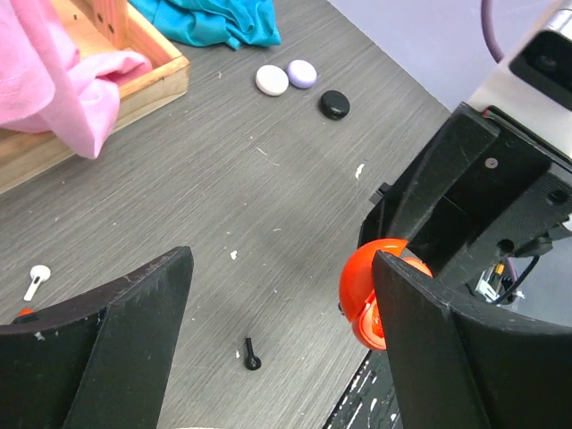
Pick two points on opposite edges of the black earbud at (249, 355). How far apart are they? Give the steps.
True size ~ 2.7 cm
Edges: (244, 344), (255, 369)
Apparent size = sqrt((255 - 244)**2 + (369 - 344)**2) = 27 px
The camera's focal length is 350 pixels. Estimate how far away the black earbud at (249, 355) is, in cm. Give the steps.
Distance from the camera = focal length * true size / apparent size = 350 * 2.7 / 27 = 35.0 cm
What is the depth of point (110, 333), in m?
0.080
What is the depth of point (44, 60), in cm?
20.1
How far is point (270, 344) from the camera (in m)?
0.371
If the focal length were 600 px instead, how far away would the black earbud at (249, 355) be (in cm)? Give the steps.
Distance from the camera = focal length * true size / apparent size = 600 * 2.7 / 27 = 60.0 cm
